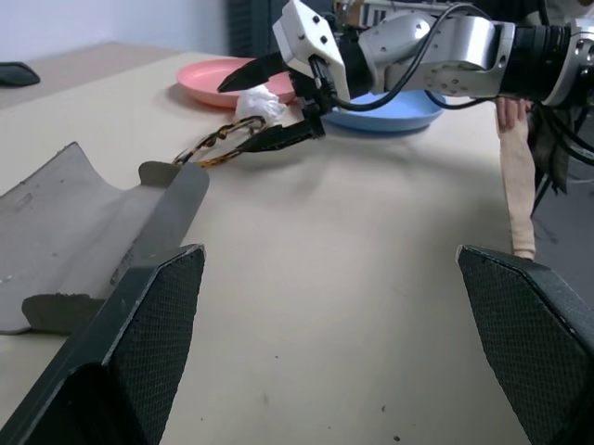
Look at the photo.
### Tell me which of the small white crumpled wad at (257, 103) and pixel (382, 350) is more distant from the lens.
small white crumpled wad at (257, 103)

### Assess if pixel (514, 299) is at a larger distance from the camera than pixel (153, 54).
No.

### Please report the distance between the lens and pixel (251, 425). (in centimetres) Digits only.
16.6

### Quick check: how far is pixel (343, 94) from pixel (232, 105) (centimetres)? Digits only.
20.9

### What's the spatial distance between pixel (251, 425) and the small white crumpled wad at (257, 103) (centimetres)? Digits only.
36.0

### What's the camera's distance to pixel (232, 105) (centimetres)? Digits only.
48.6

### Camera-to-pixel (501, 233) range (centimetres)? Digits only.
29.9

### Has pixel (343, 94) got more than 50 centimeters of space between it and the camera?
No.

